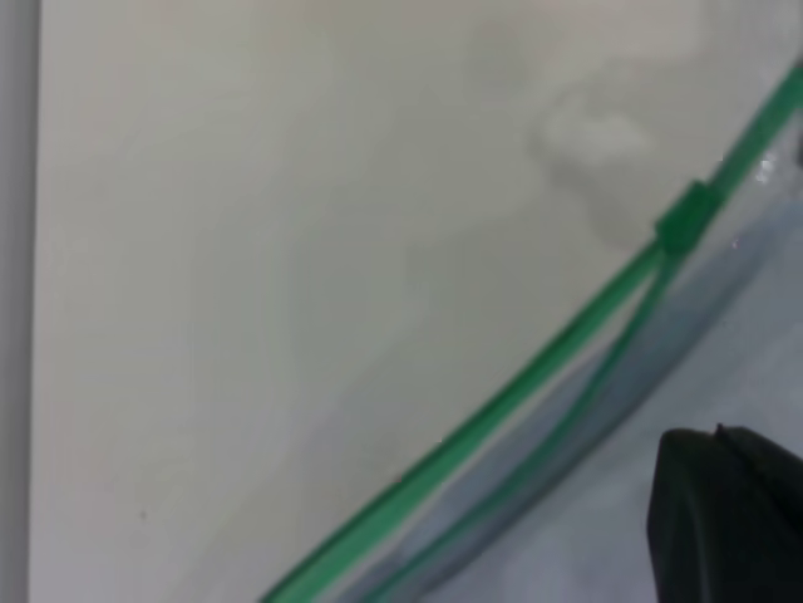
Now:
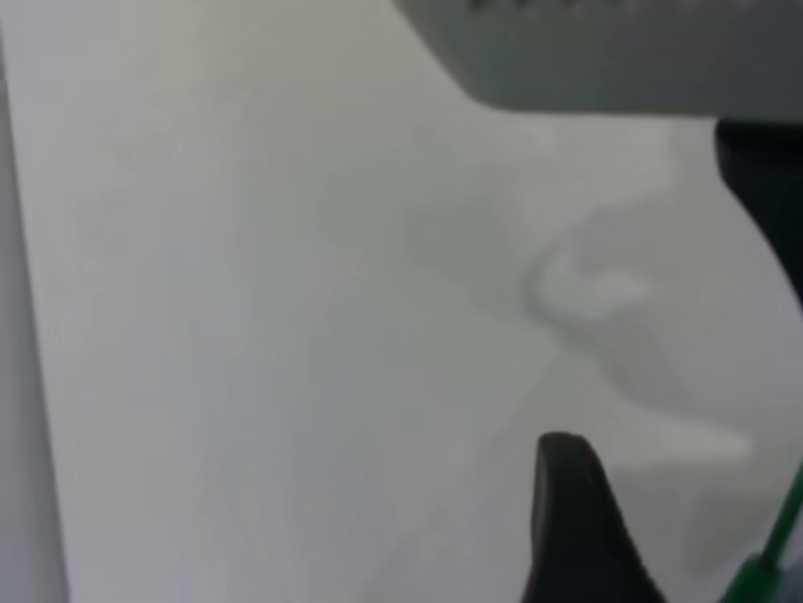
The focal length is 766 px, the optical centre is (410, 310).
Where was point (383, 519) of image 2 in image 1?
[377, 367]
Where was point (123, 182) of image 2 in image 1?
[145, 25]
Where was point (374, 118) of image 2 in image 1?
out of view
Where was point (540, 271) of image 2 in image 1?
[568, 139]
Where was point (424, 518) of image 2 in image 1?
[420, 368]
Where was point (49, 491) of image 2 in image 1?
[28, 322]
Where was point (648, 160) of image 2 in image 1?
[690, 39]
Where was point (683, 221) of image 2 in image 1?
[718, 99]
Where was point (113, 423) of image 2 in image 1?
[105, 259]
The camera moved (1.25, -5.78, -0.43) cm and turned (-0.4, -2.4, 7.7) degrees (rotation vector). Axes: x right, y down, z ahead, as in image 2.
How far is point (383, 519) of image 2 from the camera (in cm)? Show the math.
Match in image 1: (377, 367)
Lens distortion: small
Without the rotation = (377, 367) rotated by (0.4, 2.4, -7.7) degrees = (417, 363)
Parallax in y = 363 − 519 = -156 px
Pixels from centre = 363 − 310 = 53 px
Depth = (focal length × move down − pixels from centre × move ahead) ÷ parallax = (766 × (-5.78) − 53 × (-0.43)) ÷ (-156) = (-4427.48 − (-22.79)) ÷ (-156) = -4404.69 ÷ (-156) = 28.2 cm
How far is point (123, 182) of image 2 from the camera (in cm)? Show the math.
Match in image 1: (145, 25)
Lens distortion: small
Without the rotation = (145, 25) rotated by (0.4, 2.4, -7.7) degrees = (144, 59)
Parallax in y = 59 − 182 = -123 px
Pixels from centre = 59 − 310 = -251 px
Depth = (focal length × move down − pixels from centre × move ahead) ÷ parallax = (766 × (-5.78) − (-251) × (-0.43)) ÷ (-123) = (-4427.48 − 107.93) ÷ (-123) = -4535.41 ÷ (-123) = 36.9 cm
